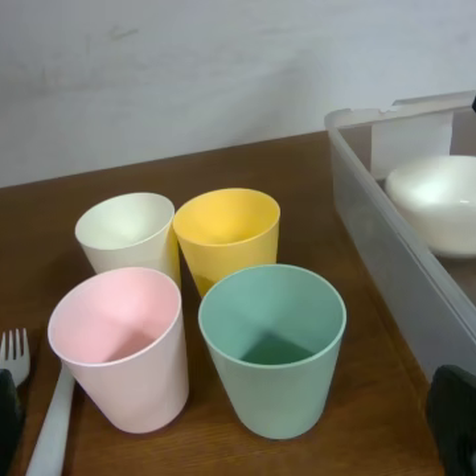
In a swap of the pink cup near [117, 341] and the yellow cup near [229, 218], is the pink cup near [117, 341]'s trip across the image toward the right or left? Right
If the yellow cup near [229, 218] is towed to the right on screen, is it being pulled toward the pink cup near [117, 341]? No
